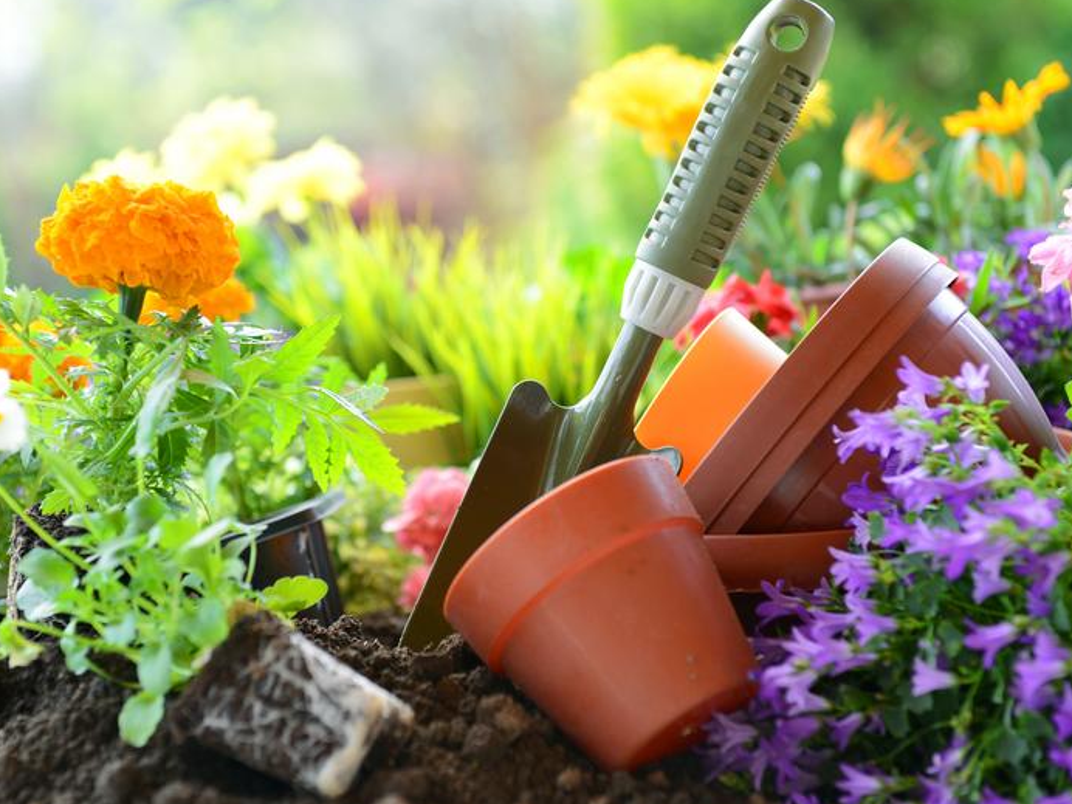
Give me the direct distance from the overturned clay pot at <608, 614> to the ribbed grip on handle at <725, 161>. (in inches)

About 7.5 inches apart.

Need the closer of the overturned clay pot at <608, 614> and the small black plastic pot at <299, 550> to the camera.

The overturned clay pot, it seems.

For my lab report, what is the width of the overturned clay pot at <608, 614>, in inches?

That'd be about 3.9 inches.

how long is the thing, the garden trowel at <648, 292>
(in inches)

Around 11.6 inches, longest side.

Could you tell me whether the ribbed grip on handle would fit into a gap 0.7 inches wide? Return a boolean.

False

Tell me the actual length of the ribbed grip on handle. (in inches)

I'd guess 5.6 inches.

Looking at this picture, how long is the terracotta flower pot at <843, 381>, in inches?

5.0 inches.

